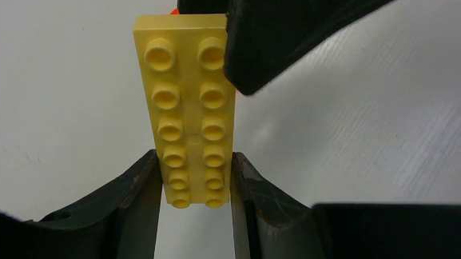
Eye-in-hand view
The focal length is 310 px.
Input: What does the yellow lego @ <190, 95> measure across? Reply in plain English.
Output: 3.1 centimetres wide.
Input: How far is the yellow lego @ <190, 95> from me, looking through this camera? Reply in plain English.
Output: I'd say 11.0 centimetres.
